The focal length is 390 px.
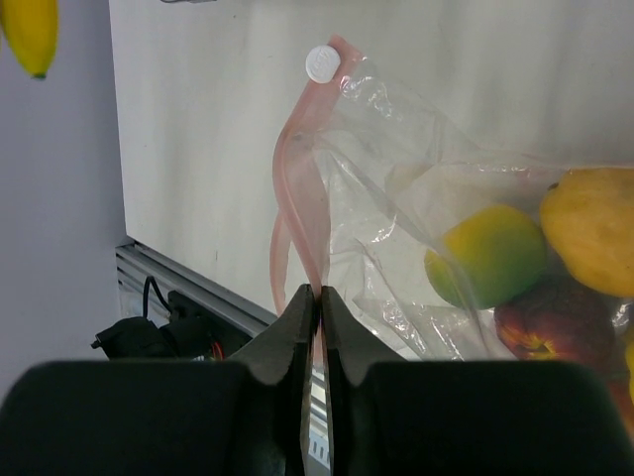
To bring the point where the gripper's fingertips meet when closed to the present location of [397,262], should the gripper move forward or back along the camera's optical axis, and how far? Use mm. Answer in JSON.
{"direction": "forward", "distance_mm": 193}

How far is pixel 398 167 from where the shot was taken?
334 mm

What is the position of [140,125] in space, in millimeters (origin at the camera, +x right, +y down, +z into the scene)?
(-290, -187, 617)

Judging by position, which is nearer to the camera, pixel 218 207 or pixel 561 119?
pixel 561 119

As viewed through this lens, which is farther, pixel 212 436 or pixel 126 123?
pixel 126 123

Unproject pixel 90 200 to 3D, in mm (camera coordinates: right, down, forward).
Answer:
(-426, -77, 711)

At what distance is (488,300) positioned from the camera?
27.9 cm

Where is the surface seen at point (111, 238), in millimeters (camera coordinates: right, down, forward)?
(-413, -7, 760)

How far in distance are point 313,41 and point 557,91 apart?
222 millimetres

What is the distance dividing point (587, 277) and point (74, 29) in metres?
0.772

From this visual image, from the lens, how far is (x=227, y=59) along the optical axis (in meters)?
0.455

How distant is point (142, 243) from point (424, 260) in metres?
0.587

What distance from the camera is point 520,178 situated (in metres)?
0.279

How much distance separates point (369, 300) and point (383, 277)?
0.086 ft

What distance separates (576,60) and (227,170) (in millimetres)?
378

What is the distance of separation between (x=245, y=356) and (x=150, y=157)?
61.5 cm

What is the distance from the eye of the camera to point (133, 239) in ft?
2.476

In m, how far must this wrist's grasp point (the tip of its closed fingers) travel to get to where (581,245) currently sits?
0.183

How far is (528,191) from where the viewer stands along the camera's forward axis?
0.277 meters

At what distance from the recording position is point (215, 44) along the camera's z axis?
0.462 m

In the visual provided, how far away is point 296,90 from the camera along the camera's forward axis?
0.398 metres

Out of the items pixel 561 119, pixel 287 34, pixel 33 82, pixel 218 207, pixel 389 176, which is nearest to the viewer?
pixel 561 119

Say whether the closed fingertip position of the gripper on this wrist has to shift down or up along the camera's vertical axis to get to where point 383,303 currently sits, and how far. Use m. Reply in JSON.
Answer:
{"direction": "down", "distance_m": 0.037}

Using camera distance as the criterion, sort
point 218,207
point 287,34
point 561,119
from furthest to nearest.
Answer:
point 218,207, point 287,34, point 561,119

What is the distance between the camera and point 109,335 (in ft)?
1.625

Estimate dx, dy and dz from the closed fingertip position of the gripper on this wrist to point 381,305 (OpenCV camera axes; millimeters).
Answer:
(57, 38, 204)
